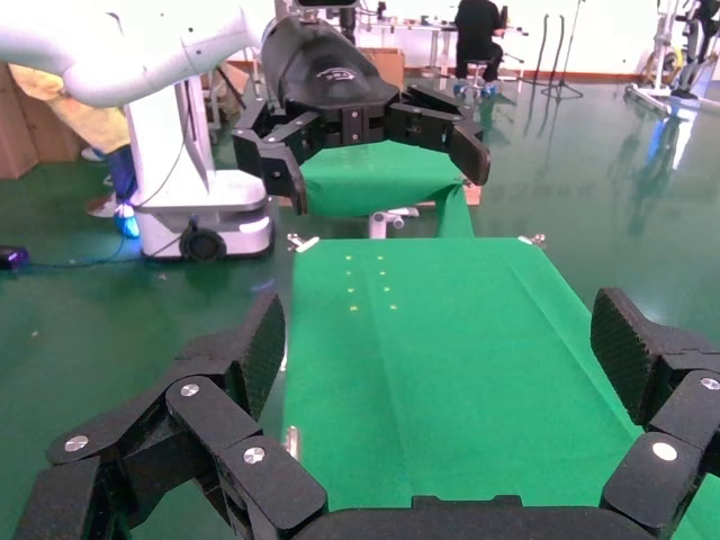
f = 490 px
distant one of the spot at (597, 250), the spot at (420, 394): spot at (597, 250)
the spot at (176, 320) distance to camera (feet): 5.7
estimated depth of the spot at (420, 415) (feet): 2.2
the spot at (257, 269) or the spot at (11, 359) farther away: spot at (257, 269)
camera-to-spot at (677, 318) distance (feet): 5.7
